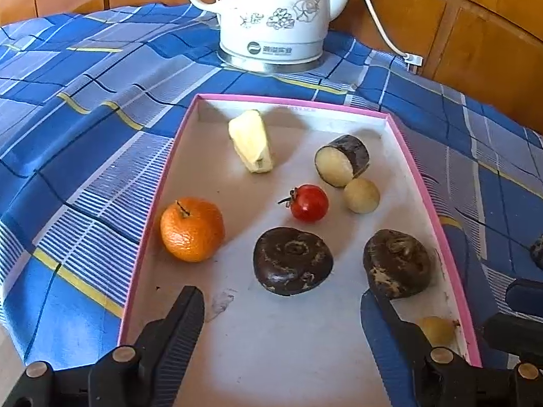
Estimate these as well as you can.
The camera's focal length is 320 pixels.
1. How far is the white ceramic kettle from me, looking through this camera, in millimeters? Roughly is fine. Say it as you would aloud.
Three hundred seventeen millimetres
2. The cherry tomato less wide than 50 millimetres?
Yes
3. i need the depth for the cherry tomato
Answer in millimeters. Roughly is fine. Say it as you would aloud.
Two hundred eight millimetres
